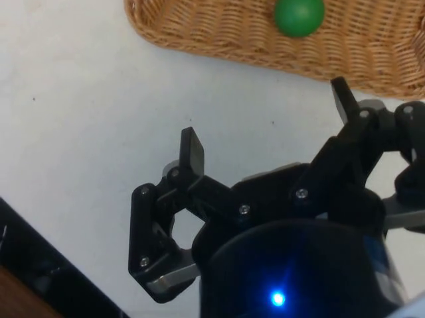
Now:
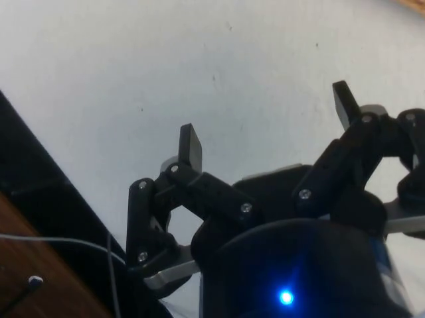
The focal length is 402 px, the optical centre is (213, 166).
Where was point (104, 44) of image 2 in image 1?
[83, 149]
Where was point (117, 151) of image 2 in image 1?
[115, 239]
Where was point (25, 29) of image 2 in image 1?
[14, 147]
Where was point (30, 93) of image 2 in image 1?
[29, 199]
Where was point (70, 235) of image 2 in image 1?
out of view
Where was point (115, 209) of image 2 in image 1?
[125, 291]
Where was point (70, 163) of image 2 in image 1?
[76, 255]
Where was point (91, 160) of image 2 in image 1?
[94, 250]
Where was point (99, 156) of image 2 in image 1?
[100, 245]
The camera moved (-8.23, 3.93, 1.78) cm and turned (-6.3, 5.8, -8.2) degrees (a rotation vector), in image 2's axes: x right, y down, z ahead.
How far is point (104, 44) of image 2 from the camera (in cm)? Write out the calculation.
Match in image 1: (83, 149)
Lens distortion: small
Without the rotation = (83, 149) rotated by (6.3, -5.8, 8.2) degrees = (42, 80)
Parallax in x = 42 - 104 = -62 px
Pixels from centre = 42 - 213 = -171 px
Depth = (focal length · move right - pixels from centre · move ahead) / parallax = (402 · (-8.23) - (-171) · 1.78) / (-62) = (-3308.46 - (-304.38)) / (-62) = -3004.08 / (-62) = 48.5 cm
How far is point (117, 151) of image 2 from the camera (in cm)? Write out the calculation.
Match in image 1: (115, 239)
Lens distortion: small
Without the rotation = (115, 239) rotated by (6.3, -5.8, 8.2) degrees = (66, 178)
Parallax in x = 66 - 117 = -51 px
Pixels from centre = 66 - 213 = -147 px
Depth = (focal length · move right - pixels from centre · move ahead) / parallax = (402 · (-8.23) - (-147) · 1.78) / (-51) = (-3308.46 - (-261.66)) / (-51) = -3046.8 / (-51) = 59.7 cm
